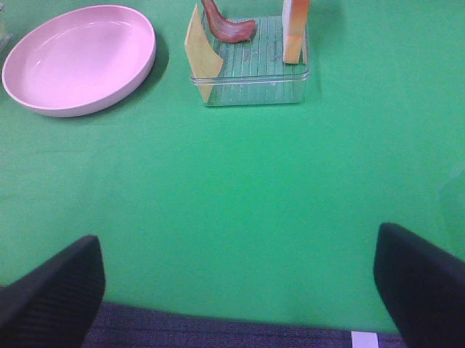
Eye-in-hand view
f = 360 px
pointing line of jaws within 50 mm of the cheese slice at pixel (294, 22)
=> no
Compute the depth of the cheese slice at pixel (294, 22) in camera coordinates.
=> about 409 mm
